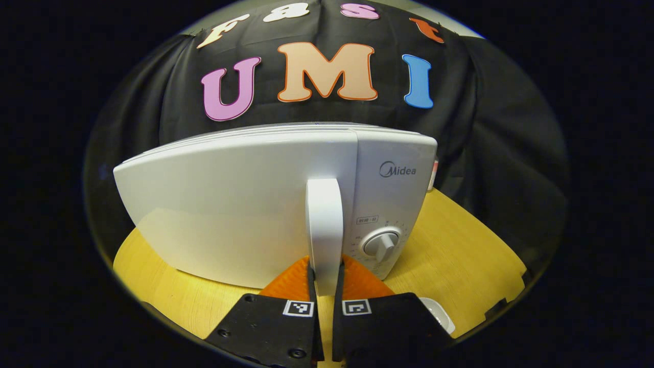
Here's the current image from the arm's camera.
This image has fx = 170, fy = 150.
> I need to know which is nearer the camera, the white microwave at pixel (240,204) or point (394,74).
the white microwave at pixel (240,204)
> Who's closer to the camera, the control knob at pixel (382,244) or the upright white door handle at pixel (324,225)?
the upright white door handle
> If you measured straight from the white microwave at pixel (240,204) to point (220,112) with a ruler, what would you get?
64.1 cm
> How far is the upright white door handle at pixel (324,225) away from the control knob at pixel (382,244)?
7.8 cm
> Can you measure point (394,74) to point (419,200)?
57.2 cm
